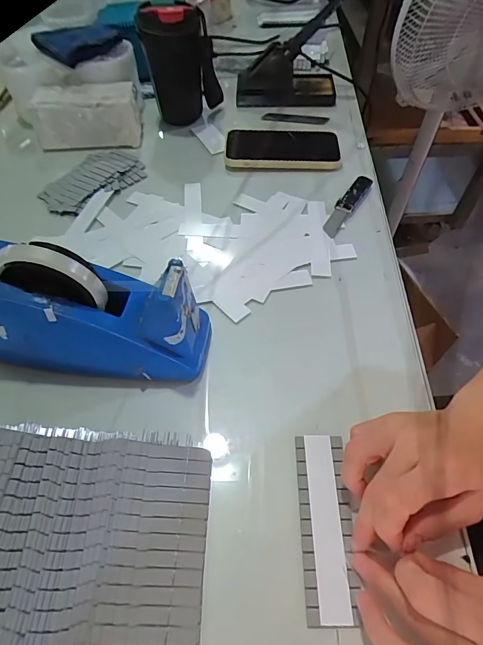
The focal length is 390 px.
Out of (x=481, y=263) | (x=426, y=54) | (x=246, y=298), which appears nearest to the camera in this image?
(x=246, y=298)

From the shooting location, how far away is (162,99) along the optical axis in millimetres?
583

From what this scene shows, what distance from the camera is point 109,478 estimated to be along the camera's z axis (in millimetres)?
296

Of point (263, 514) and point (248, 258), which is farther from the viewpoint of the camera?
point (248, 258)

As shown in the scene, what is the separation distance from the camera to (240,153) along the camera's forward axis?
0.557 m

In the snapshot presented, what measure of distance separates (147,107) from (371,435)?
0.598 m

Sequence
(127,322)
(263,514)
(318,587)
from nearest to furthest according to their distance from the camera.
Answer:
(318,587)
(263,514)
(127,322)

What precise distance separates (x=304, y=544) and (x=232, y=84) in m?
0.764

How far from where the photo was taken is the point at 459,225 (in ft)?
5.090

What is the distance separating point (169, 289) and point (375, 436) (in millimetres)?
186

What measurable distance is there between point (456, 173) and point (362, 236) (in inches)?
45.50

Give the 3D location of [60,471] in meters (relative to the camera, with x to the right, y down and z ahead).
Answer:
(-0.133, 0.110, 0.289)

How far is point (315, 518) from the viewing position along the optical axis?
29.3 cm

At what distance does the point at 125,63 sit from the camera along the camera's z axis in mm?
574

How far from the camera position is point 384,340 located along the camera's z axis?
0.405m

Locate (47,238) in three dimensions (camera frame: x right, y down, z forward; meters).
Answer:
(-0.232, -0.100, 0.470)

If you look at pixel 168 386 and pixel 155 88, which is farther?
pixel 155 88

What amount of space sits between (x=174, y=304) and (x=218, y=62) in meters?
0.595

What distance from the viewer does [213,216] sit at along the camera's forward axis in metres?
0.492

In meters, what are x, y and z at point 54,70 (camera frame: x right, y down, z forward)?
(-0.259, -0.350, 0.545)

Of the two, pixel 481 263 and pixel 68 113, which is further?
pixel 481 263

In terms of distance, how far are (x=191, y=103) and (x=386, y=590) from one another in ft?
2.078

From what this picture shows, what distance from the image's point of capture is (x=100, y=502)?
285mm
